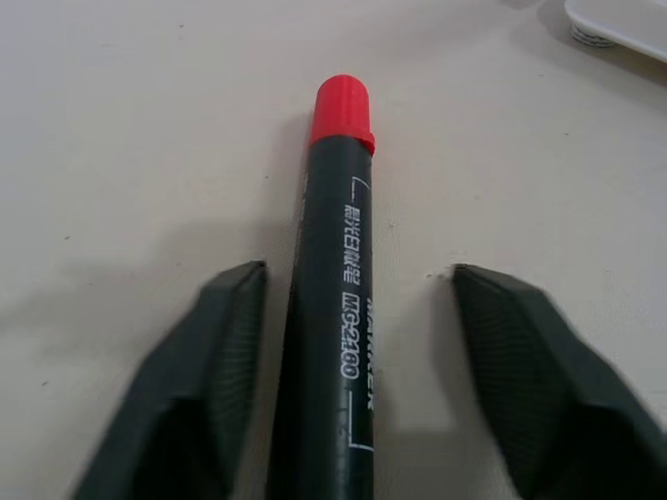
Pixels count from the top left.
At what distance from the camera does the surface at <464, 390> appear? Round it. 0.09 m
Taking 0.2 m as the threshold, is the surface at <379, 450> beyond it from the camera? nope
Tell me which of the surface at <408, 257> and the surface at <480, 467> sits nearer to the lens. the surface at <480, 467>
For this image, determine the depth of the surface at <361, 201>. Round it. 0.10 m
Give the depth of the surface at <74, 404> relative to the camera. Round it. 0.09 m
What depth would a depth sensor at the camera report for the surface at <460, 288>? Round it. 0.10 m
